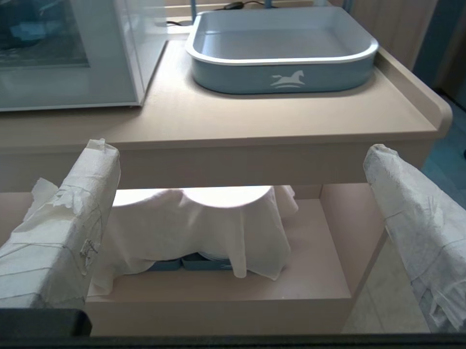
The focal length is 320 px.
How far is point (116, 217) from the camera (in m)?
0.720
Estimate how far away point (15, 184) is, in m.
0.516
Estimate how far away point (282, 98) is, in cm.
53.0
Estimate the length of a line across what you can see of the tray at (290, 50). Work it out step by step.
Real size ~ 32.4 cm
Edges: (189, 54), (378, 47)
Size in the image = sqrt((378 - 189)**2 + (54 - 47)**2) = 189 px
